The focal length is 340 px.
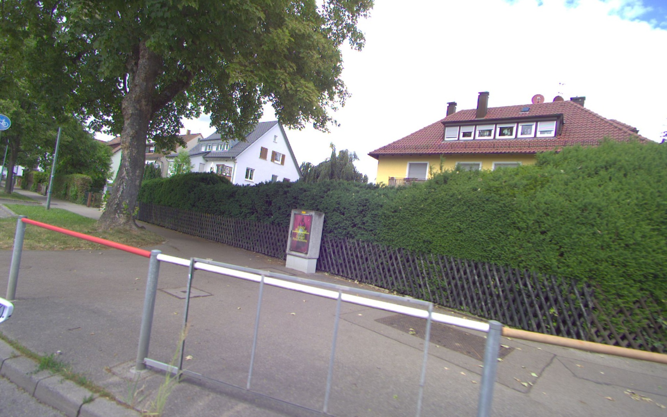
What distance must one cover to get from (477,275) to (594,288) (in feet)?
5.47

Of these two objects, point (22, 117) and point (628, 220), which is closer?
point (628, 220)

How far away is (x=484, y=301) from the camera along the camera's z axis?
5.93 metres

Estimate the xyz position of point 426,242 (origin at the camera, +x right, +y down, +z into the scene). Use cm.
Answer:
(178, 46, 667)

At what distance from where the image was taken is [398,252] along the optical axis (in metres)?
7.11

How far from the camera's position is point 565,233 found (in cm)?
520

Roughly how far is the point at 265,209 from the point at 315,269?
3.22 meters

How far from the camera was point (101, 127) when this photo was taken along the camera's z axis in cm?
1489

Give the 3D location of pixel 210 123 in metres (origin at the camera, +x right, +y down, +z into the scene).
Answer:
(-5.78, -4.18, 15.85)

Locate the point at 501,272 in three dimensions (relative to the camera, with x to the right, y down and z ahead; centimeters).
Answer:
(281, 90, 580)

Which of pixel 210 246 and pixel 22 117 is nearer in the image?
pixel 210 246

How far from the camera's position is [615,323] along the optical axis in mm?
4954

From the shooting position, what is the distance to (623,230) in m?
4.82

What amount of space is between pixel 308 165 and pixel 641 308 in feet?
144

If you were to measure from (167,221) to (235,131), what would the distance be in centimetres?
521

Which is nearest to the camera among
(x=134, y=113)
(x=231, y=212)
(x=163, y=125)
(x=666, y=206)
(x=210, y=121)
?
(x=666, y=206)

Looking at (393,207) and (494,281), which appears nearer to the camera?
(494,281)

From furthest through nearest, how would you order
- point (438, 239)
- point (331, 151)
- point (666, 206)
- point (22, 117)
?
point (331, 151)
point (22, 117)
point (438, 239)
point (666, 206)

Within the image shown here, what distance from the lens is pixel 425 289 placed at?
6.62 meters

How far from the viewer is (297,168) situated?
44398 millimetres

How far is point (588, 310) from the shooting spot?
495 centimetres

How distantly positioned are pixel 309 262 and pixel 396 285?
2197 mm

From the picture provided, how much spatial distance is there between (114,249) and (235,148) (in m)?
31.8
